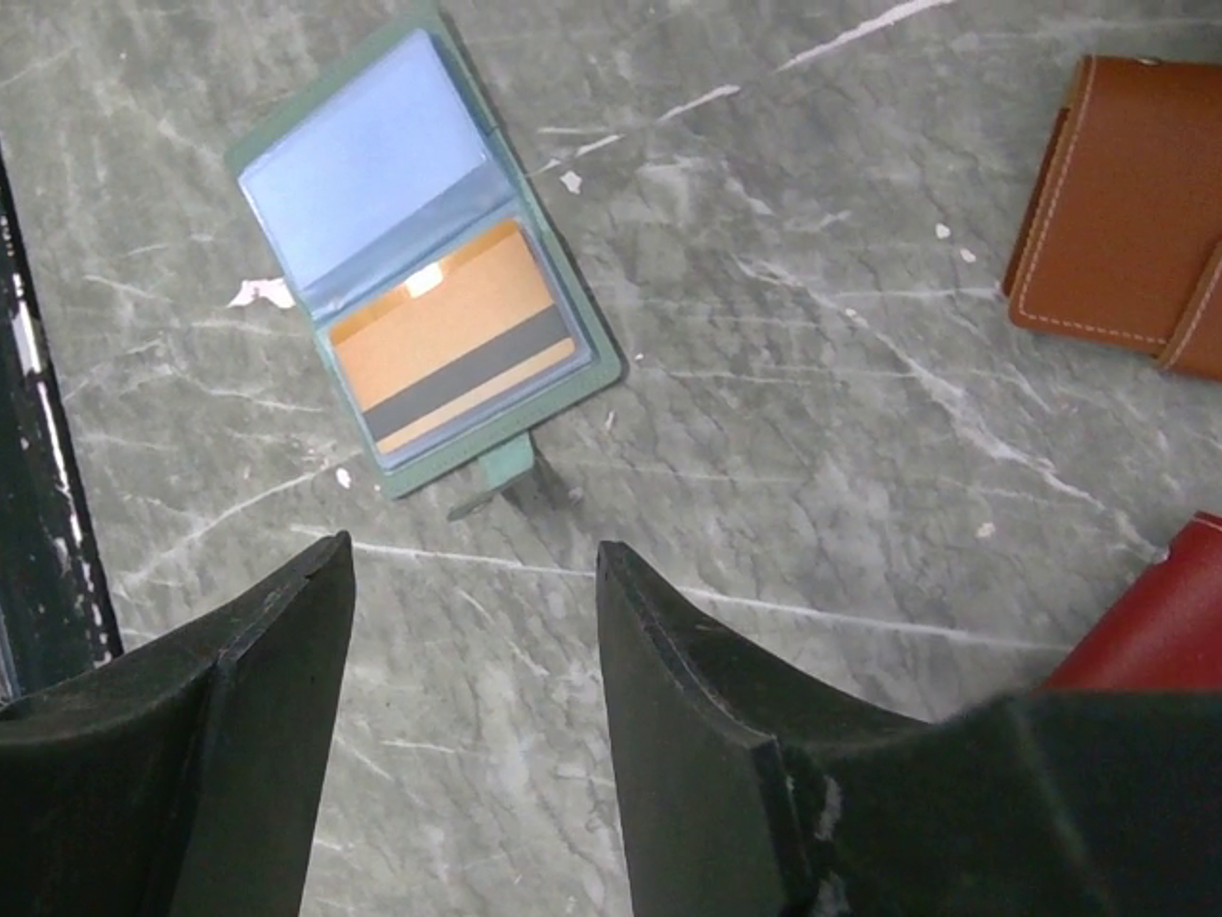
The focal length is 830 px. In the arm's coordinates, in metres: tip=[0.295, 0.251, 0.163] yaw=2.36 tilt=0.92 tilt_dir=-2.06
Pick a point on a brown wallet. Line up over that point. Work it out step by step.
Brown wallet: at (1152, 262)
Going straight down, the gripper lands at: (638, 505)
Error right in the picture ≈ 0.145 m
Error up in the picture ≈ 0.070 m
Picture right, in the arm's axes = (cos(yaw), sin(yaw)) = (cos(2.36), sin(2.36)) = (-0.710, 0.704)
Picture up, in the arm's axes = (-sin(yaw), cos(yaw)) = (-0.704, -0.710)
Move = error right × picture right + error up × picture up = 0.145 × (-0.710, 0.704) + 0.070 × (-0.704, -0.710) = (-0.152, 0.052) m
Target = tip + move = (0.295, 0.251) + (-0.152, 0.052) = (0.143, 0.303) m
Distance to move = √((-0.152)² + 0.052²) = 0.161 m
Lined up before the move (within 0.02 m)? 0.161 ≥ 0.02, so no
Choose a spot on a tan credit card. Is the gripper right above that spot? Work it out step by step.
Tan credit card: at (461, 333)
Going straight down, the gripper lands at: (638, 505)
Error right in the picture ≈ -0.063 m
Error up in the picture ≈ 0.062 m
Picture right, in the arm's axes = (cos(yaw), sin(yaw)) = (cos(2.36), sin(2.36)) = (-0.710, 0.704)
Picture up, in the arm's axes = (-sin(yaw), cos(yaw)) = (-0.704, -0.710)
Move = error right × picture right + error up × picture up = -0.063 × (-0.710, 0.704) + 0.062 × (-0.704, -0.710) = (0.001, -0.088) m
Target = tip + move = (0.295, 0.251) + (0.001, -0.088) = (0.296, 0.163) m
Distance to move = √(0.001² + (-0.088)²) = 0.088 m
Lined up (within 0.02 m)? 0.088 ≥ 0.02, so no
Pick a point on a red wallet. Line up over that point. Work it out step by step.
Red wallet: at (1198, 629)
Going straight down, the gripper lands at: (638, 505)
Error right in the picture ≈ 0.155 m
Error up in the picture ≈ -0.029 m
Picture right, in the arm's axes = (cos(yaw), sin(yaw)) = (cos(2.36), sin(2.36)) = (-0.710, 0.704)
Picture up, in the arm's axes = (-sin(yaw), cos(yaw)) = (-0.704, -0.710)
Move = error right × picture right + error up × picture up = 0.155 × (-0.710, 0.704) + (-0.029) × (-0.704, -0.710) = (-0.090, 0.130) m
Target = tip + move = (0.295, 0.251) + (-0.090, 0.130) = (0.205, 0.381) m
Distance to move = √((-0.090)² + 0.130²) = 0.158 m
Lined up before the move (within 0.02 m)? 0.158 ≥ 0.02, so no
